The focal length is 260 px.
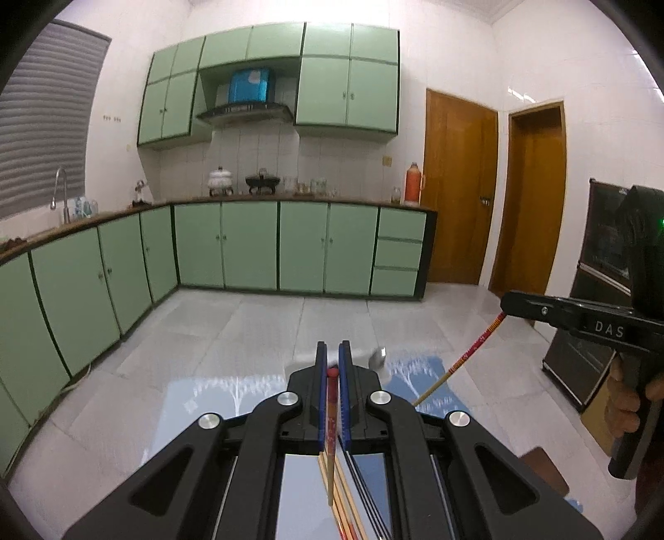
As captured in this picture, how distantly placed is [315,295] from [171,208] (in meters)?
1.44

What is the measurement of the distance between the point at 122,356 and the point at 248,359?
32.19 inches

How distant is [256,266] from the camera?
1.96 metres

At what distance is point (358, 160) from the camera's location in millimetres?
2149

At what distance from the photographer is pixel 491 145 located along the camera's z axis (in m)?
2.04

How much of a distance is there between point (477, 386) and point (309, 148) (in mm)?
2271

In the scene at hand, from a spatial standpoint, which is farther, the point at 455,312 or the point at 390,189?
the point at 390,189

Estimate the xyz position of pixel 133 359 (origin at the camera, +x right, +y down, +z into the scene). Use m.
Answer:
(-1.143, 0.442, 1.082)

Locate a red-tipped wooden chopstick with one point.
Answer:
(331,436)

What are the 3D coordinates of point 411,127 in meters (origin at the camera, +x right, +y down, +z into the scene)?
(0.756, -1.476, 2.021)

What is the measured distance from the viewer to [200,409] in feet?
1.22

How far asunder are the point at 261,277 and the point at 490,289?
94.96 inches

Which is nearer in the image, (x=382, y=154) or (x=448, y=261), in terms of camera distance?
(x=382, y=154)

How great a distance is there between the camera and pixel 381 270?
1.97m

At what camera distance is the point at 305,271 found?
1.97 m

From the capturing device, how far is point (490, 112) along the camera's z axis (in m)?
1.89

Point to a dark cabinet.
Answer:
[575,359]

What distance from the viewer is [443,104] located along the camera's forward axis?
190.6 centimetres

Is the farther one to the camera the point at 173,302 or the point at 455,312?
the point at 455,312
